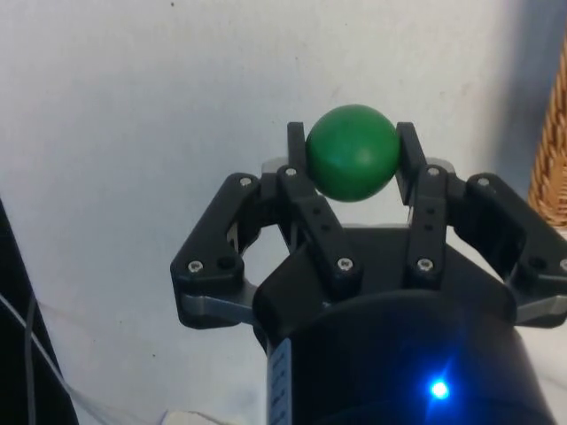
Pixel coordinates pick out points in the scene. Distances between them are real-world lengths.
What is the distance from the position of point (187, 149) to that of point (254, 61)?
0.327 ft

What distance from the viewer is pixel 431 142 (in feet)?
1.441

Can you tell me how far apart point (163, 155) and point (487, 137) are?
10.60 inches

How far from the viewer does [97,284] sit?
22.56 inches

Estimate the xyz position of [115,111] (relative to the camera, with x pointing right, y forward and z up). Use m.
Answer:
(-0.139, 0.445, 0.091)

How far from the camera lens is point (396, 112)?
42.6 cm

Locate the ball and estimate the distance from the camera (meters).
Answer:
[351,152], 0.200 meters

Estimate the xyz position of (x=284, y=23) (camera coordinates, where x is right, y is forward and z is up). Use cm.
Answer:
(0.0, 39.0, 14.3)

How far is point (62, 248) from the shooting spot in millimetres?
544

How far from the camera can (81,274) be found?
566mm

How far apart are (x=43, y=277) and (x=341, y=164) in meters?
0.469

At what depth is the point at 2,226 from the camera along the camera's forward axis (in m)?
0.531

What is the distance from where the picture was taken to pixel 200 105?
0.436 metres

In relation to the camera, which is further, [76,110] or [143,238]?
[143,238]

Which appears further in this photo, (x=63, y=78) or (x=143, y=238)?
(x=143, y=238)

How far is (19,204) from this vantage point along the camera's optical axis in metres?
0.513

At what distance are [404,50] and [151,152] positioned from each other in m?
0.225

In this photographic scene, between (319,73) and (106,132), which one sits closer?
(319,73)
